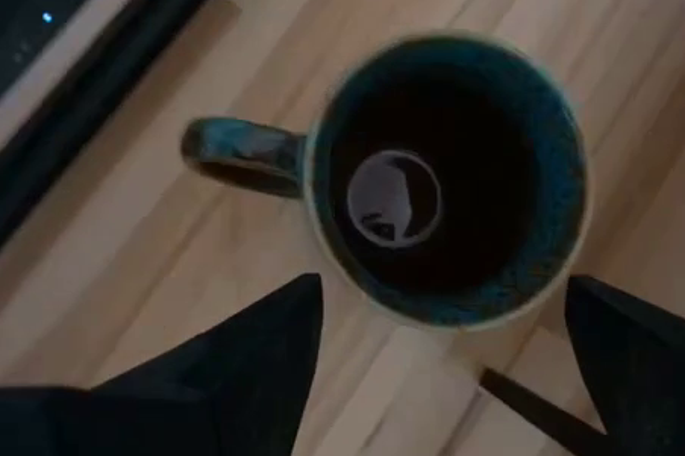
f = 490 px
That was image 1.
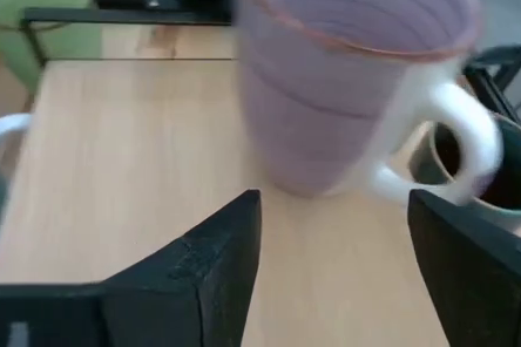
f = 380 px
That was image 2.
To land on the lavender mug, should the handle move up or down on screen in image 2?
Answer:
up
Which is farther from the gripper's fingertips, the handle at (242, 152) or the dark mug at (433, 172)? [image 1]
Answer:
the dark mug
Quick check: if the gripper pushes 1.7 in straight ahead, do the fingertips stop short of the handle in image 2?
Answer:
no
